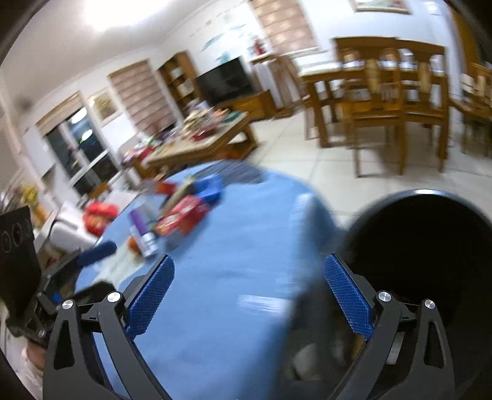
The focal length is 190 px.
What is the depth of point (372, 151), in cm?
143.9
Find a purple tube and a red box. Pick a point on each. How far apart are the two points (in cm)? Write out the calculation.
Purple tube: at (135, 217), depth ≈ 34.6 cm
Red box: at (190, 210), depth ≈ 33.0 cm
Offset in the image plane ≈ 13.0 cm
Depth offset = 34.6 − 33.0 = 1.6 cm
Distance = √(offset in the image plane² + depth offset²) = √(13.0² + 1.6²) = 13.1 cm
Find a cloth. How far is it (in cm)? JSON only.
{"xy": [212, 341], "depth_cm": 16.4}
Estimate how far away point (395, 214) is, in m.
0.20
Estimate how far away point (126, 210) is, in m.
0.51
